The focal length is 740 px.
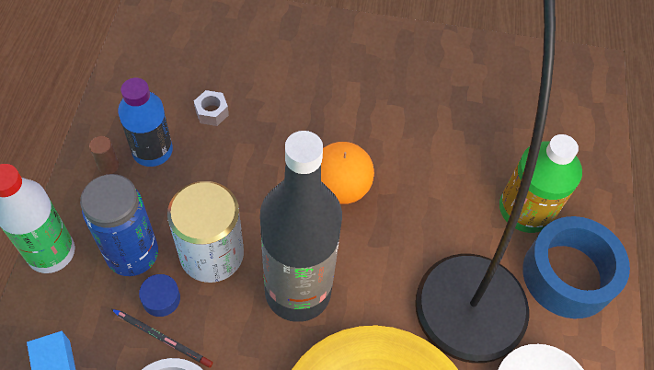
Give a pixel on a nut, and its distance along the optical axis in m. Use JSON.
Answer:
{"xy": [210, 100], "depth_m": 0.953}

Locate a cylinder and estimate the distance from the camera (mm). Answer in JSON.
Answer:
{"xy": [159, 294], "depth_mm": 806}

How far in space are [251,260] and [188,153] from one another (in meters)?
0.168

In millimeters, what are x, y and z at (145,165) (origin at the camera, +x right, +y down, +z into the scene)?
(-224, -24, 910)

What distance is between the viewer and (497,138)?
0.958 metres

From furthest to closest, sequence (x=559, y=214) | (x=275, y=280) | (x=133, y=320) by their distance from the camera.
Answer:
(x=559, y=214) → (x=133, y=320) → (x=275, y=280)

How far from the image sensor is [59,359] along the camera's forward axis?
2.478 ft

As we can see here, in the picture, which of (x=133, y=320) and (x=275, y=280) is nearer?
(x=275, y=280)

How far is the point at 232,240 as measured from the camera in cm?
77.5

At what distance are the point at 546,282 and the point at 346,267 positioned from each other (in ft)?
0.732

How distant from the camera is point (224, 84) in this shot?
98.0 cm

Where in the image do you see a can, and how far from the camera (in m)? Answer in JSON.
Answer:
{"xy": [207, 230], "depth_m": 0.750}

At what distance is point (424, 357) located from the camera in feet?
2.600

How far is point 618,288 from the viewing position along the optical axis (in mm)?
809

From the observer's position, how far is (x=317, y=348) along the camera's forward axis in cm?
78.7

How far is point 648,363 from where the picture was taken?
1.672 m

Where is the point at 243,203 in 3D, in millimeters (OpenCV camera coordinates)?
(-101, 23, 892)

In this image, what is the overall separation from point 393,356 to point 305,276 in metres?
0.159

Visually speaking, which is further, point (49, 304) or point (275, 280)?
point (49, 304)

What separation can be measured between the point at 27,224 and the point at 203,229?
17.6 centimetres
